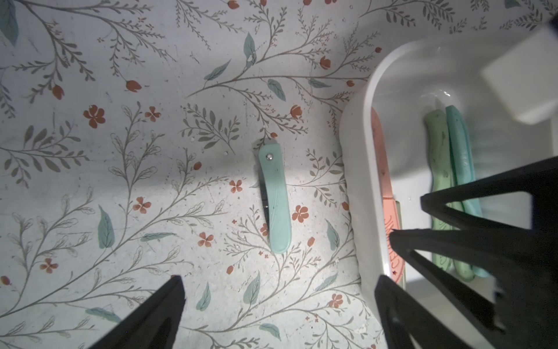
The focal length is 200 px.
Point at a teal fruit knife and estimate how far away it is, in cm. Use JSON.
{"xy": [272, 175], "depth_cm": 17.8}
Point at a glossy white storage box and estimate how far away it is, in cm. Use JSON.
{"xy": [434, 80], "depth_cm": 19.8}
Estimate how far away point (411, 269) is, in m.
0.212
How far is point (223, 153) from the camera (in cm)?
18.0
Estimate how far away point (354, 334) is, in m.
0.209
